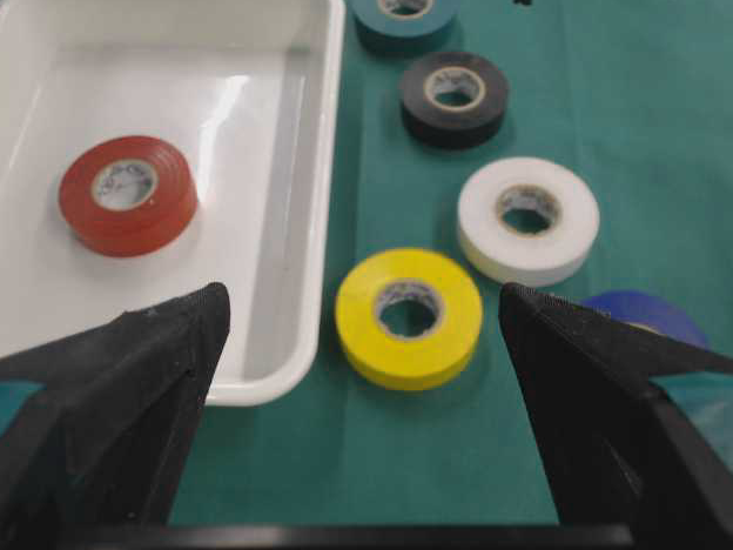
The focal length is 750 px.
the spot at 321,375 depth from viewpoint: 38.4 cm
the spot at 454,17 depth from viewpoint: 50.2 cm
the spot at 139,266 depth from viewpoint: 41.8 cm
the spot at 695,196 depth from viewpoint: 44.0 cm
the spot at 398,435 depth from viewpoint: 36.7 cm
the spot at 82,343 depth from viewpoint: 11.7 cm
